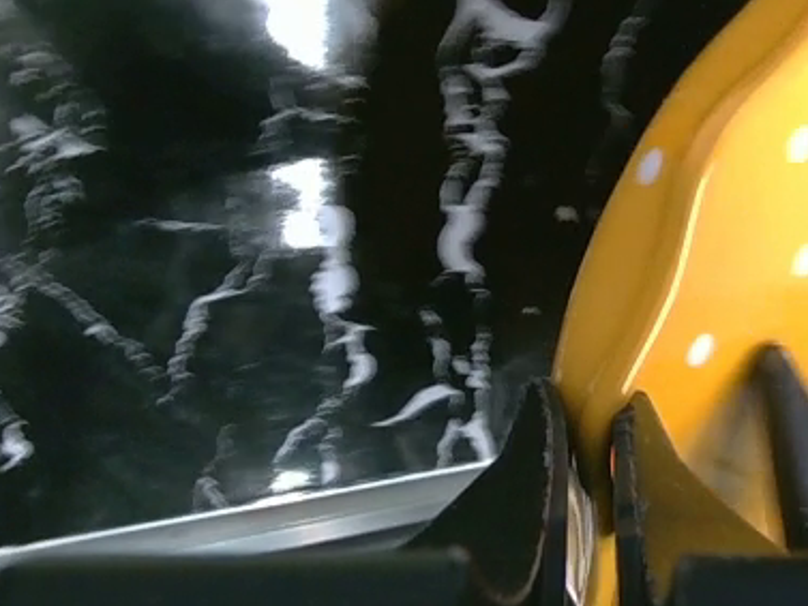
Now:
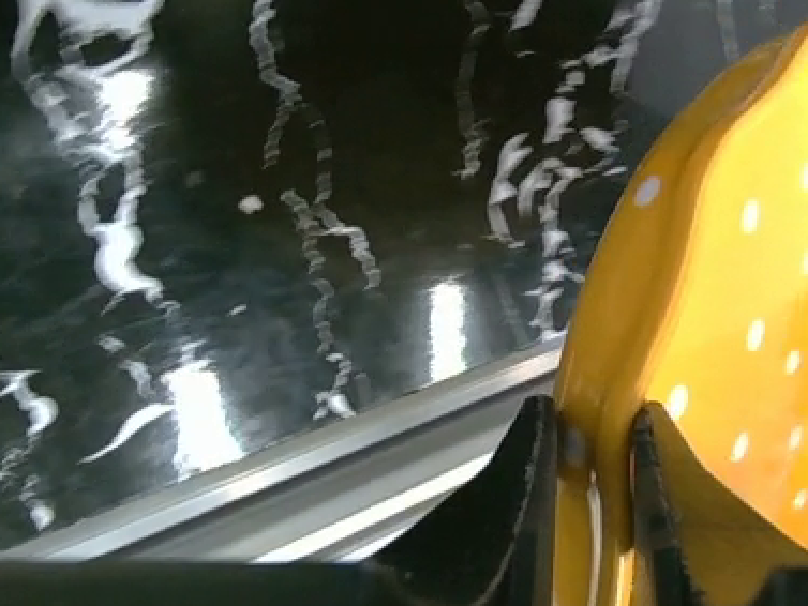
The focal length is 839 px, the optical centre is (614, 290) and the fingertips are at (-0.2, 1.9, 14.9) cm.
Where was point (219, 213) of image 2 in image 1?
[539, 215]
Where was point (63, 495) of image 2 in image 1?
[352, 454]
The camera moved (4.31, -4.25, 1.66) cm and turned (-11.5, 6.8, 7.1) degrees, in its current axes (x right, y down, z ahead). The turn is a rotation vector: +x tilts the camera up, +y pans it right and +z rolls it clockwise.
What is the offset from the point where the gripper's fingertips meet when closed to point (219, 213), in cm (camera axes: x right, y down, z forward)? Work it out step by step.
Match in image 1: (539, 215)
Lens distortion: small
Corrected for the turn = (539, 215) rotated by (11.5, -6.8, -7.1) degrees = (412, 54)
Shift in x = 412 − 219 = 193 px
Pixels from centre = 412 − 614 = -202 px
Depth = (focal length × move right − pixels from centre × move ahead) / shift = (839 × 4.31 − (-202) × 1.66) / 193 = (3616.09 − (-335.32)) / 193 = 3951.41 / 193 = 20.5 cm
Right of the camera = (x − centre x) × depth / focal length = (219 − 614) × 20.5 / 839 = -9.7 cm
Down from the camera = (y − centre y) × depth / focal length = (213 − 290) × 20.5 / 839 = -1.9 cm
Offset = (right, down, depth) − fingertips = (-9.7, -1.9, 20.5) − (-0.2, 1.9, 14.9) = (-9.5, -3.8, 5.6) cm
Would the fingertips close on that exact spot? no
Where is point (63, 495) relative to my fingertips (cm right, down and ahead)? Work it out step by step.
Match in image 1: (352, 454)
Lens distortion: small
Corrected for the turn = (352, 454) rotated by (11.5, -6.8, -7.1) degrees = (258, 325)
Shift in x = 258 − 63 = 195 px
Pixels from centre = 258 − 614 = -356 px
Depth = (focal length × move right − pixels from centre × move ahead) / shift = (839 × 4.31 − (-356) × 1.66) / 195 = (3616.09 − (-590.96)) / 195 = 4207.05 / 195 = 21.6 cm
Right of the camera ≈ -14.4 cm
Down from the camera ≈ 5.4 cm
Offset = (right, down, depth) − fingertips = (-14.4, 5.4, 21.6) − (-0.2, 1.9, 14.9) = (-14.2, 3.5, 6.7) cm
Would the fingertips close on that exact spot? no
